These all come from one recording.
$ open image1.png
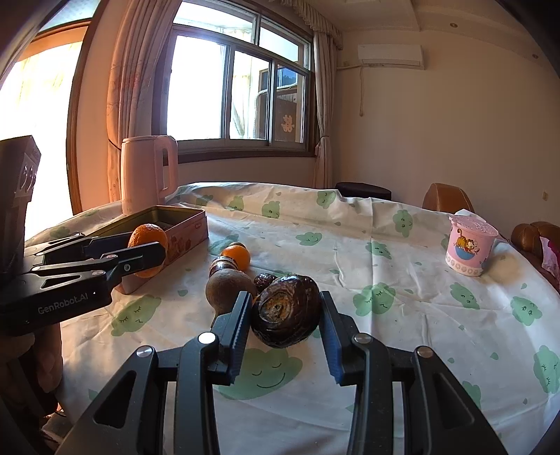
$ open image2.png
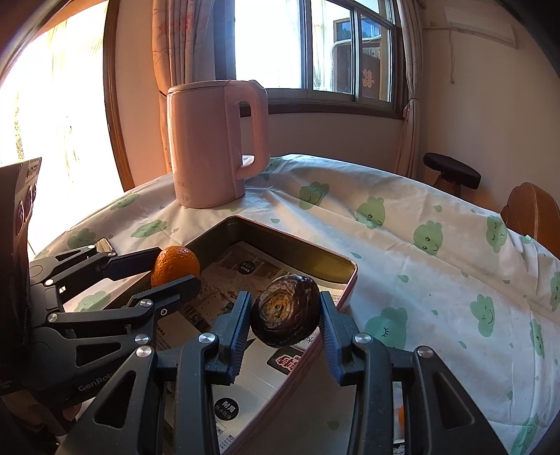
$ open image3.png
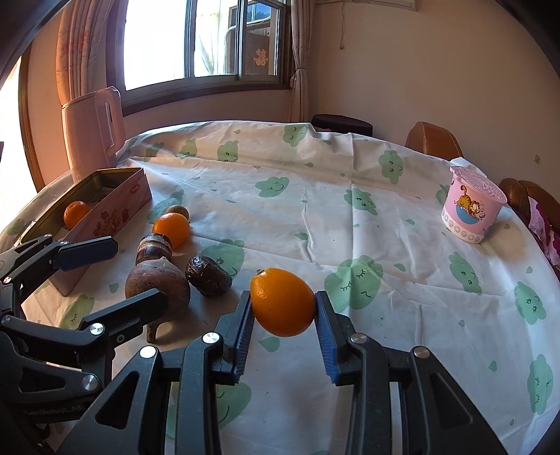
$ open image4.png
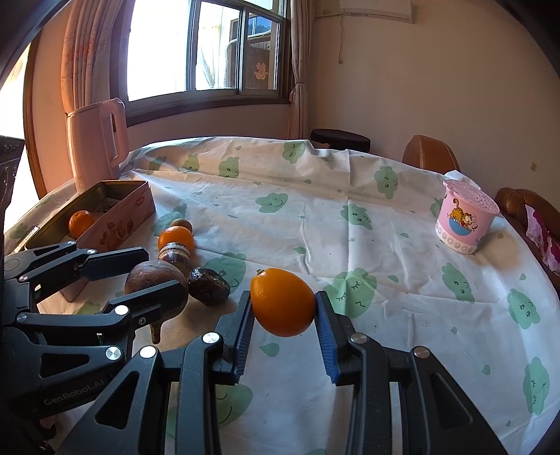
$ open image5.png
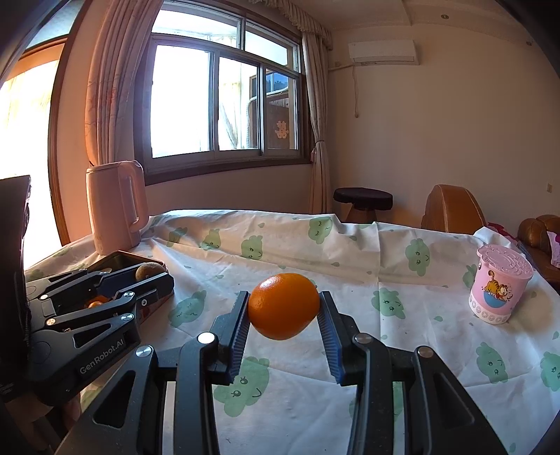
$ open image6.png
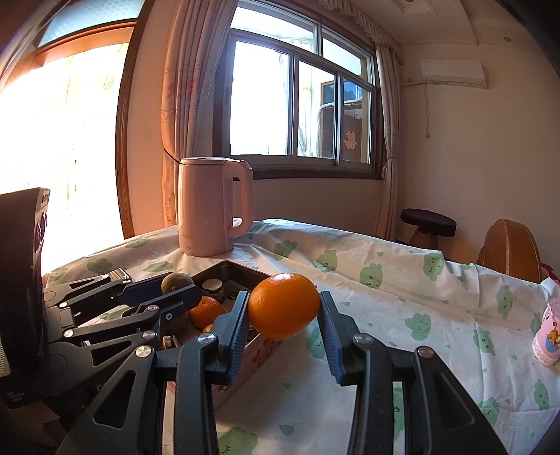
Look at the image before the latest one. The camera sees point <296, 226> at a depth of 0.4 m.
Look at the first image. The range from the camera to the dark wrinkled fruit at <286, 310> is 0.1 m.
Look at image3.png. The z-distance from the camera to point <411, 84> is 1.4 m.
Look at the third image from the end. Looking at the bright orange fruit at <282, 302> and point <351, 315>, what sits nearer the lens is the bright orange fruit at <282, 302>.
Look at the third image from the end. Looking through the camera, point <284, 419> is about 0.1 m away.
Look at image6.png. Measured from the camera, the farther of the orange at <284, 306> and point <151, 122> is point <151, 122>.
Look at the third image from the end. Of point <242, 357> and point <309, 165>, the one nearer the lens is point <242, 357>.
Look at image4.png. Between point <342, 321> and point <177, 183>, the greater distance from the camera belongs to point <177, 183>.
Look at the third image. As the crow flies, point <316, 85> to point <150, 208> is 2.5 m.
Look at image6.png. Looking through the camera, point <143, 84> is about 0.7 m away.
